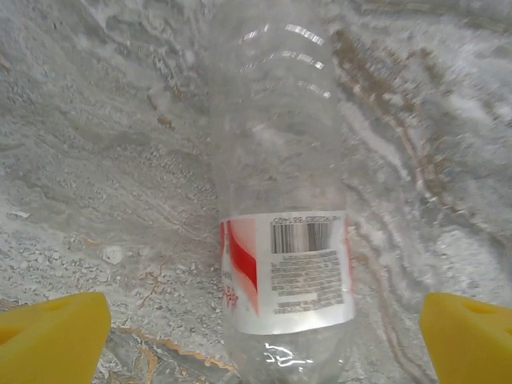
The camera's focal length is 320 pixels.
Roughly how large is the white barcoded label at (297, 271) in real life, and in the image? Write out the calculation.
True span ≈ 5.6 cm
Opposite edges: (223, 276), (350, 269)
Span in pixels = sqrt((350 - 223)^2 + (276 - 269)^2) = 127 px
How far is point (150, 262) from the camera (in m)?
0.178
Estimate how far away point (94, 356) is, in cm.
8.7
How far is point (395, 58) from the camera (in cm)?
22.5
